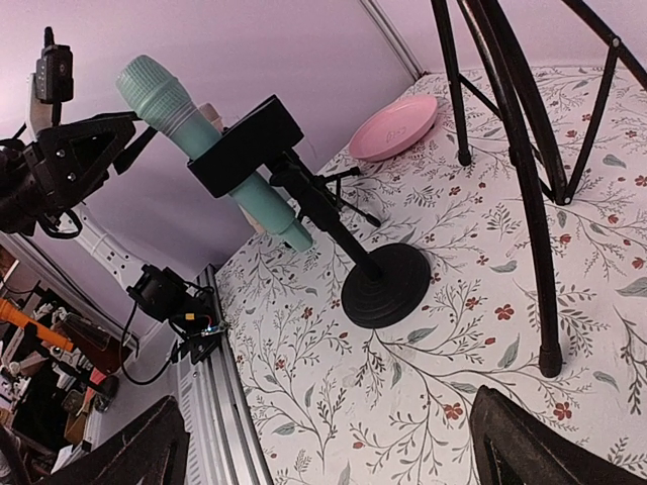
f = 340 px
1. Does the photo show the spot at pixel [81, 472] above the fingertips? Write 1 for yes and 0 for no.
0
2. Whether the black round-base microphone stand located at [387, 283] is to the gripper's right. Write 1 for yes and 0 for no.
1
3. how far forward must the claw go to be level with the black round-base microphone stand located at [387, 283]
9.8 in
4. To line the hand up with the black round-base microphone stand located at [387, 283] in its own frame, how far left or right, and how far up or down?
2.6 in to the right and 4.3 in down
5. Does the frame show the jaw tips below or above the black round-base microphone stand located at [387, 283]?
below
